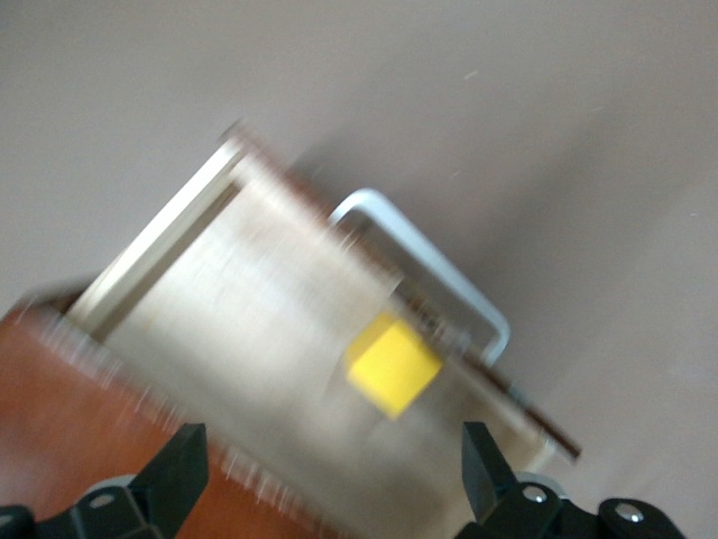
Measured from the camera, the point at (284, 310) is 33.2 cm away.
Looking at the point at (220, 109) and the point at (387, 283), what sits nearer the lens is the point at (387, 283).
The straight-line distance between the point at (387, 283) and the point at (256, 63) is 27.5 cm.
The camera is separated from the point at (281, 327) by 33.3 cm.
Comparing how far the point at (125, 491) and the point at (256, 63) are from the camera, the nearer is the point at (125, 491).
